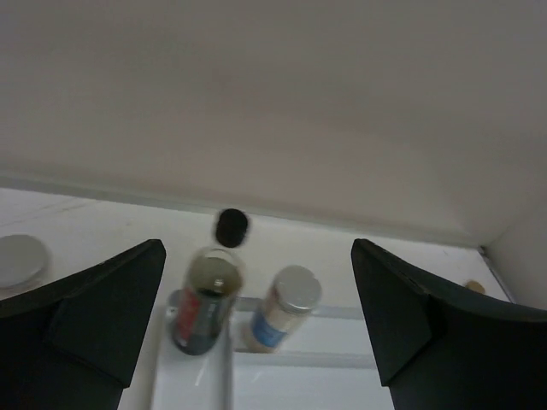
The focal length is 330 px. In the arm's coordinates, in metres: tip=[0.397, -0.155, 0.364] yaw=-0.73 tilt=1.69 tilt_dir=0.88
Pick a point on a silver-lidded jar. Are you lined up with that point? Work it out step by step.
Silver-lidded jar: pixel (280, 309)
Going straight down, the gripper lands: below the picture
Error right in the picture ≈ 0.093 m
Error up in the picture ≈ 0.106 m
Picture right, in the arm's axes = (cos(yaw), sin(yaw)) = (cos(-0.73), sin(-0.73)) = (0.745, -0.667)
Picture up, in the arm's axes = (-sin(yaw), cos(yaw)) = (0.667, 0.745)
Move = error right × picture right + error up × picture up = 0.093 × (0.745, -0.667) + 0.106 × (0.667, 0.745) = (0.140, 0.017) m
New position = tip + move = (0.397, -0.155) + (0.140, 0.017) = (0.537, -0.138) m
Length of the move = √(0.140² + 0.017²) = 0.141 m
Lined up (within 0.02 m)? 0.141 ≥ 0.02, so no
